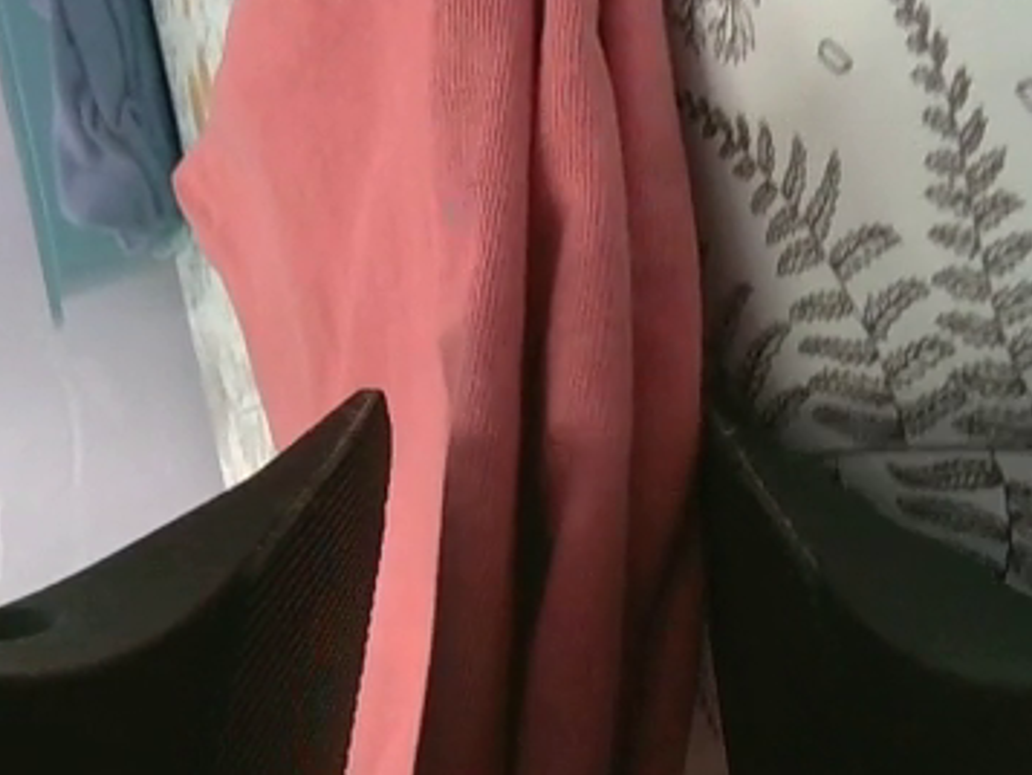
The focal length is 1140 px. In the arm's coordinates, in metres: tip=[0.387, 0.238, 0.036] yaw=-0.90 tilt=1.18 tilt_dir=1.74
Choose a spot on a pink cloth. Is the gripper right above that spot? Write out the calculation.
Pink cloth: pixel (435, 180)
Going straight down, the gripper lands at: (536, 418)
Gap right in the picture ~ -0.011 m
Gap up in the picture ~ 0.031 m
Picture right, in the arm's axes = (cos(yaw), sin(yaw)) = (cos(-0.90), sin(-0.90)) = (0.622, -0.783)
Picture up, in the arm's axes = (-sin(yaw), cos(yaw)) = (0.783, 0.622)
Move = gap right * picture right + gap up * picture up = -0.011 * (0.622, -0.783) + 0.031 * (0.783, 0.622) = (0.017, 0.028) m
Target = tip + move = (0.387, 0.238) + (0.017, 0.028) = (0.404, 0.266) m
Distance to move = sqrt(0.017**2 + 0.028**2) = 0.033 m
Lined up (within 0.02 m)? 0.033 >= 0.02, so no
